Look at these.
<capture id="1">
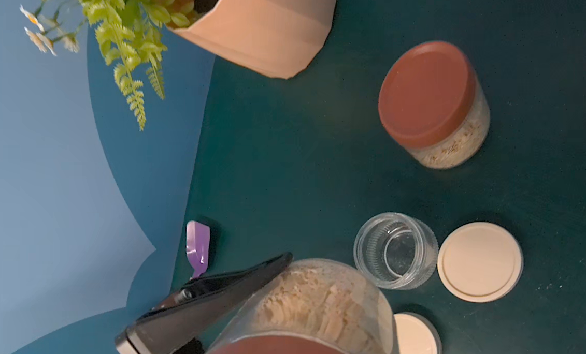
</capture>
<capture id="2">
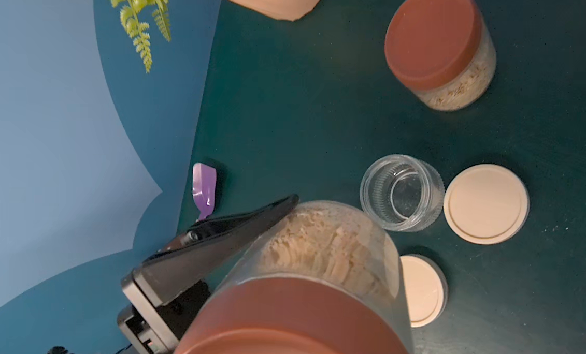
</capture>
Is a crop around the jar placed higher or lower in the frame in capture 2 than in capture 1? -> Higher.
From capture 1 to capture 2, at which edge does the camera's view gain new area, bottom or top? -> Bottom.
